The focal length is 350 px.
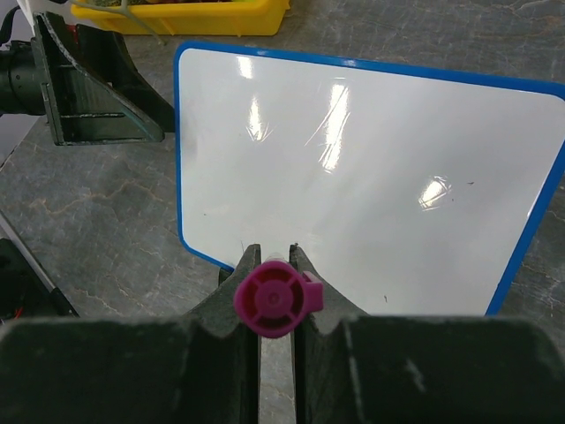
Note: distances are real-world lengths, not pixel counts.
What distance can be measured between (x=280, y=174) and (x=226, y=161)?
5.7 cm

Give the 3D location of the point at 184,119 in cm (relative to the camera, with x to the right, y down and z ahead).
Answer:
(-9.1, -8.7, 32.2)

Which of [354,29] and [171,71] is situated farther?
[171,71]

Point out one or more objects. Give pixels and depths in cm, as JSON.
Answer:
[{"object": "marker", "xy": [272, 299], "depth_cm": 7.9}]

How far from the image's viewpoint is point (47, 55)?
0.868 feet

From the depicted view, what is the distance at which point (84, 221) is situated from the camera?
0.487m

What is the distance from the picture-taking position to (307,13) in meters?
0.453

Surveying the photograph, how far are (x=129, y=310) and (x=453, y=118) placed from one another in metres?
0.395

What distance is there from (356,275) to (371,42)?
28.4 cm

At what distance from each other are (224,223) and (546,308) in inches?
11.18

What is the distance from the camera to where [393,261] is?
0.260 m

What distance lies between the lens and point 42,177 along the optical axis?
54.9 cm

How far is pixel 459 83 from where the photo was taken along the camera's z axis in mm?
201

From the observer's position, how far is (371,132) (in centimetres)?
23.7

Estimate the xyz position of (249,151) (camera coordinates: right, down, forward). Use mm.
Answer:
(-27, -52, 295)

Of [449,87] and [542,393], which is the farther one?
[449,87]

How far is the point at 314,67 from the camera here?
24.3 cm

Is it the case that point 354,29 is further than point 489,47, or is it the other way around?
point 354,29
